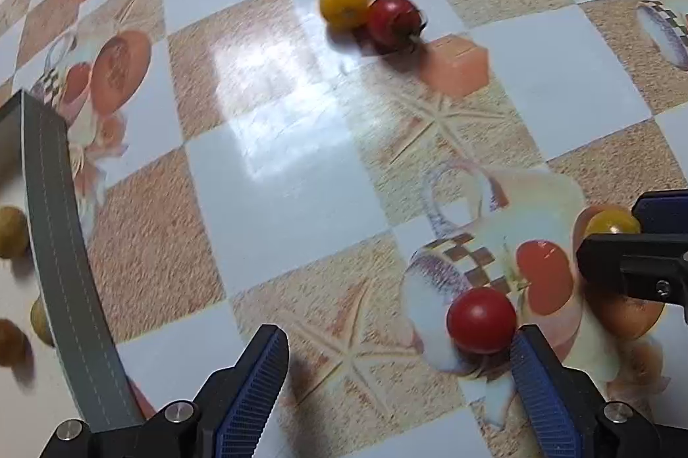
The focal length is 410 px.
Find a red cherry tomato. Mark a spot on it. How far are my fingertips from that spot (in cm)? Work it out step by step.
Where the fingertips would meet: at (398, 330), depth ~ 13.1 cm
Red cherry tomato: at (480, 317), depth ~ 11.7 cm
Ahead = object depth - fingertip depth = 11.7 - 13.1 = -1.4 cm
Right of the fingertips ~ 2.5 cm
Down from the fingertips ~ -0.7 cm
Straight-line distance = sqrt(ahead**2 + right**2 + down**2) = sqrt((-1.4)**2 + 2.5**2 + (-0.7)**2) = 2.9 cm
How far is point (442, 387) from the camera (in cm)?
12.7
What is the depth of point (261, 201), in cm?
14.1
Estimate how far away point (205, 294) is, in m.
0.133
